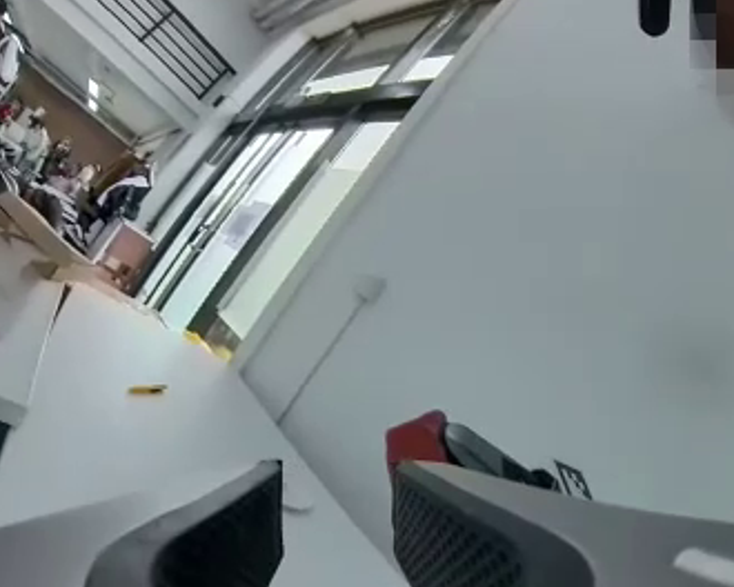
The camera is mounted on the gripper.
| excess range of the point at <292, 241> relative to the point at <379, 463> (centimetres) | 146 |
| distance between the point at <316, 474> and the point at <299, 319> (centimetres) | 56 |
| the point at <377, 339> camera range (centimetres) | 101 |
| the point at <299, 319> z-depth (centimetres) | 122 |
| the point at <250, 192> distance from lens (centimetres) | 298 |
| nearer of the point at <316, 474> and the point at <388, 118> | point at <316, 474> |
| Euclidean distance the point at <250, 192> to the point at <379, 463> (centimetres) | 283 |
